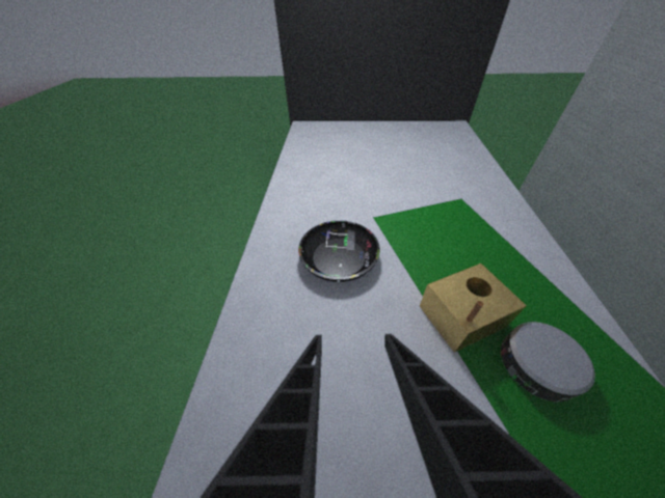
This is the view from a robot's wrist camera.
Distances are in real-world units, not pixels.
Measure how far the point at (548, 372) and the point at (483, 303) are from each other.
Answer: 3.7 inches.
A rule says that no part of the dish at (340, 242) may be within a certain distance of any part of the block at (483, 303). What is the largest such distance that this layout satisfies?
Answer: 3.4 inches.
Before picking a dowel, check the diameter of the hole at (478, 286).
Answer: 1.3 inches.
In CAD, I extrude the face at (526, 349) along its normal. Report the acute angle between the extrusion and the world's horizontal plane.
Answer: 90 deg.
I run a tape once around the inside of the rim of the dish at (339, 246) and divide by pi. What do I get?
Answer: 5.0 inches.
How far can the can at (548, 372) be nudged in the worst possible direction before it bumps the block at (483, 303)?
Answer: 0.4 inches.
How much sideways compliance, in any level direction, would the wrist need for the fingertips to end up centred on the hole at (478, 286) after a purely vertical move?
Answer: 9.3 inches.
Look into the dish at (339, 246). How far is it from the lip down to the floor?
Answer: 1.0 inches.
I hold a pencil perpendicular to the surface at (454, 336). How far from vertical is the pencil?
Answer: 90 deg.
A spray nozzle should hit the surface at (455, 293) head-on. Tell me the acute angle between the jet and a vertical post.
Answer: 0 deg.
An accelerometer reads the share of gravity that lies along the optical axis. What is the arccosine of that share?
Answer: 44 deg.
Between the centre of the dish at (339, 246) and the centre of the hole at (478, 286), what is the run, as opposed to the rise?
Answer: 8.3 inches.
